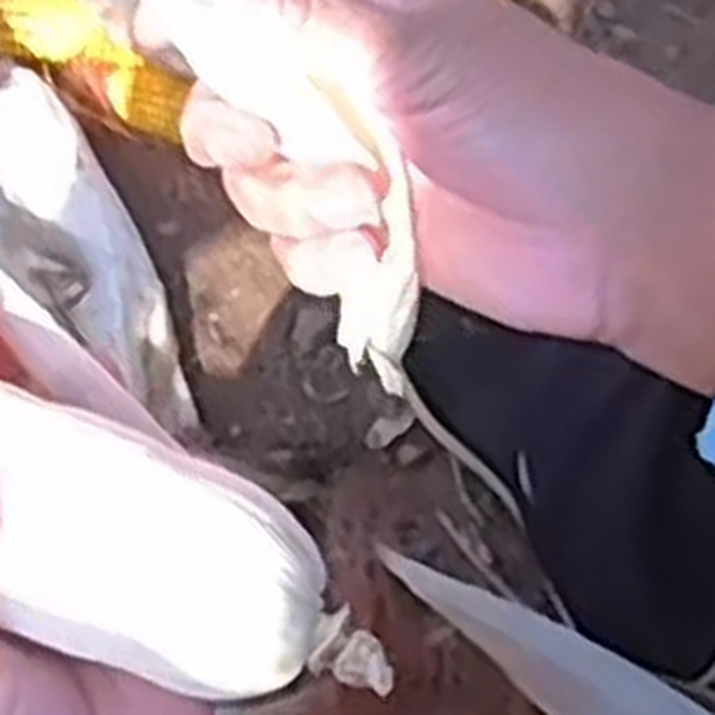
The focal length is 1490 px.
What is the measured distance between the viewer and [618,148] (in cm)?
32.5

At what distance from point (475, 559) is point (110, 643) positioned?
0.413m

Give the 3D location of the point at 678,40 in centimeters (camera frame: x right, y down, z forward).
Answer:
(18.3, -18.2, 85.8)

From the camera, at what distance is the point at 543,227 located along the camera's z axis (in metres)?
0.328

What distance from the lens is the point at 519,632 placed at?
66.4cm

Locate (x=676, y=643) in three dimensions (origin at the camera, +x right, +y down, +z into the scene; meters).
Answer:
(0.143, 0.128, 0.712)

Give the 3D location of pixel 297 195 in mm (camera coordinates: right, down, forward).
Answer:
(-14, -39, 356)

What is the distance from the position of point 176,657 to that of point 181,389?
423 millimetres

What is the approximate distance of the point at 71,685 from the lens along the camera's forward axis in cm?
35.4

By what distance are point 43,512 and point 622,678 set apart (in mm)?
404

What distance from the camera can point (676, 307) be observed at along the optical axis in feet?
1.081

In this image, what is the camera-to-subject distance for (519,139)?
321 mm

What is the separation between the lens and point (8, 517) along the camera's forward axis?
33.3 cm

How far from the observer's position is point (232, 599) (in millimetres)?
342

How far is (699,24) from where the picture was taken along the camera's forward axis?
860 mm

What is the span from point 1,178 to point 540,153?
50.6 centimetres
